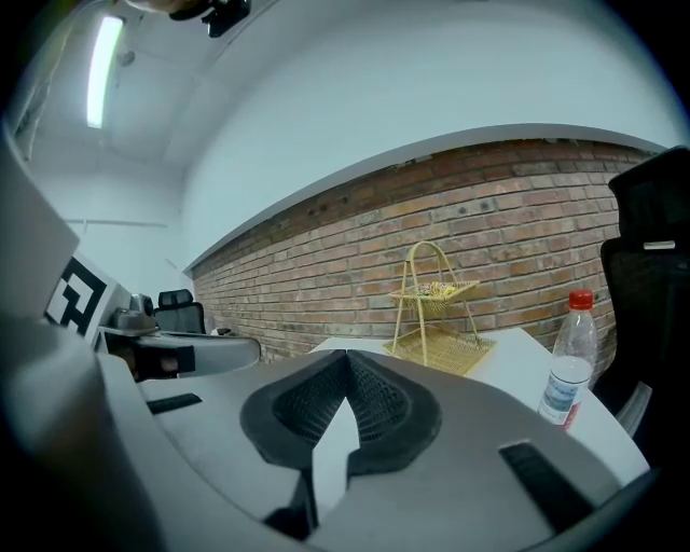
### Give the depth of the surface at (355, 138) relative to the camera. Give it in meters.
Maybe 0.511 meters.

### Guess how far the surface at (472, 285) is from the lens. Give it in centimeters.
The camera is 32.0 centimeters from the surface at (472, 285).

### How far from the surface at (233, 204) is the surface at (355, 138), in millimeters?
Approximately 872 millimeters.

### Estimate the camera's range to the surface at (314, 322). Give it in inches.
I'd say 31.7 inches.

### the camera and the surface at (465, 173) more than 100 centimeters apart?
nope

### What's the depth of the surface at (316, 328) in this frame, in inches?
It's roughly 31.5 inches from the lens.

